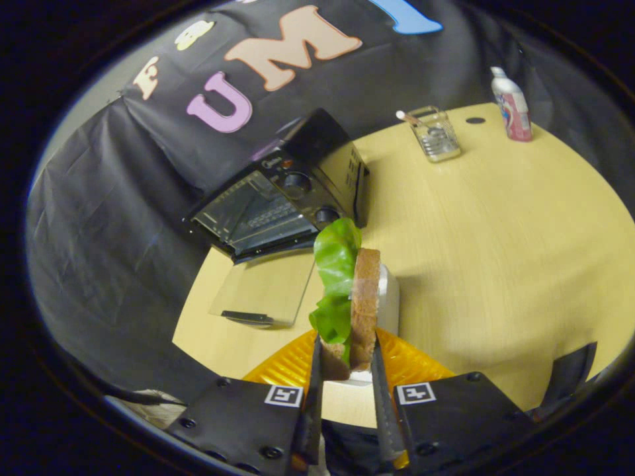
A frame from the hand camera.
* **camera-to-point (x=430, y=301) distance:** 0.213 m.
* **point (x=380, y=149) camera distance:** 0.510 m.
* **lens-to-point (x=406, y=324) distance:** 0.213 m.
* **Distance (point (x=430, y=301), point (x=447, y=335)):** 0.051 m.
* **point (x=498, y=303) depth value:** 0.158 m.
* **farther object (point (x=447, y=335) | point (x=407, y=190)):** Point (x=407, y=190).
